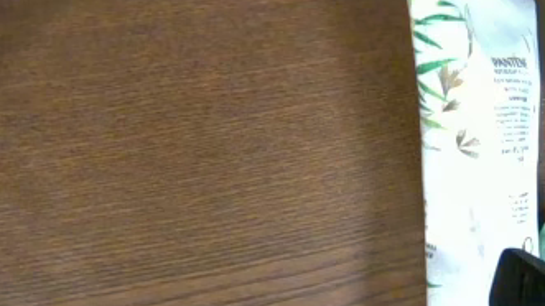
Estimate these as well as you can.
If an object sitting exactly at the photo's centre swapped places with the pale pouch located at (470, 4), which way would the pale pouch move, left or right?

left

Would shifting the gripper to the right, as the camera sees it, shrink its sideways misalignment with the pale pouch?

yes

